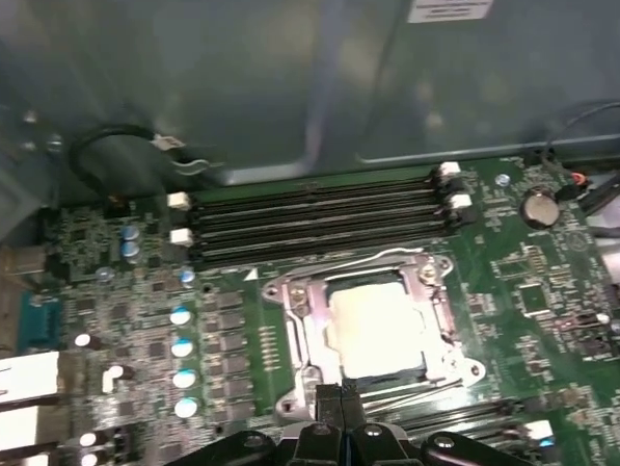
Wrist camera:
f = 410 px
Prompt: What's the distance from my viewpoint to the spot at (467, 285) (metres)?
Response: 0.221 meters

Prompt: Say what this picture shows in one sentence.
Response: A green computer motherboard with a processor and memory slots sits inside a grey metal case, with a black gripper at the bottom edge.

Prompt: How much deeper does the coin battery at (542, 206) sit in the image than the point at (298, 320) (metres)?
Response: 0.035 meters

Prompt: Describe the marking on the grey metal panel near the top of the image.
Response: It has a white label with lines of small dark print that is too blurry to read.

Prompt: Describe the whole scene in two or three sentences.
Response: The camera looks down into a grey metal case holding a green circuit board. A shiny processor in a metal frame sits near the middle, with long black memory slots above it and a round coin battery to the upper right. Connectors and round capacitors fill the left side, and a black gripper reaches in from the bottom.

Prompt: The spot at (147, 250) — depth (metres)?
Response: 0.216 meters

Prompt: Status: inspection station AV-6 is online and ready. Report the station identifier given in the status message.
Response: AV-6

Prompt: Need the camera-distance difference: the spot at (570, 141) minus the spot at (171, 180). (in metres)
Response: 0.034 meters

